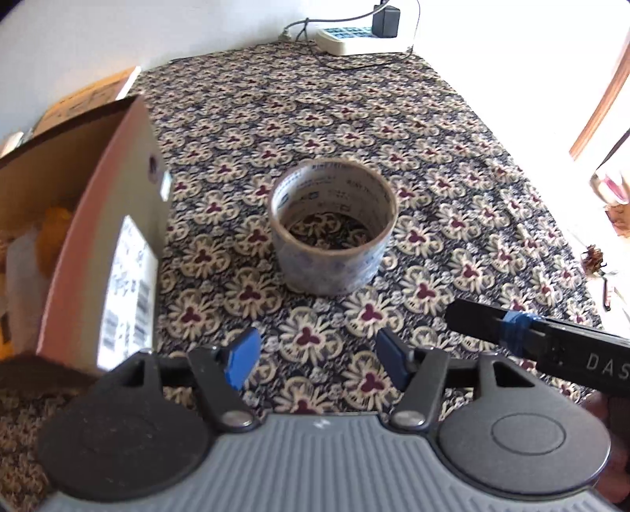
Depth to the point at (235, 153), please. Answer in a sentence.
The estimated depth of the point at (235, 153) from the camera is 28.0 cm.
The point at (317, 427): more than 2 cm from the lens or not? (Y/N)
Y
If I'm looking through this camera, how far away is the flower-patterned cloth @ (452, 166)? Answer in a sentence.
Relative to the camera, the flower-patterned cloth @ (452, 166) sits at a depth of 28.7 cm.
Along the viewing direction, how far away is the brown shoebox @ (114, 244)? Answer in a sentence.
Looking through the camera, the brown shoebox @ (114, 244) is about 14.1 cm away.
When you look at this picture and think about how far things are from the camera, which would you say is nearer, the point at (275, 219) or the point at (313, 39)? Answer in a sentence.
Weighing the point at (275, 219) against the point at (313, 39) for camera distance, the nearer is the point at (275, 219).
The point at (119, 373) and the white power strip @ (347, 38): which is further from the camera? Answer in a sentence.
Between the white power strip @ (347, 38) and the point at (119, 373), the one that lies farther from the camera is the white power strip @ (347, 38).
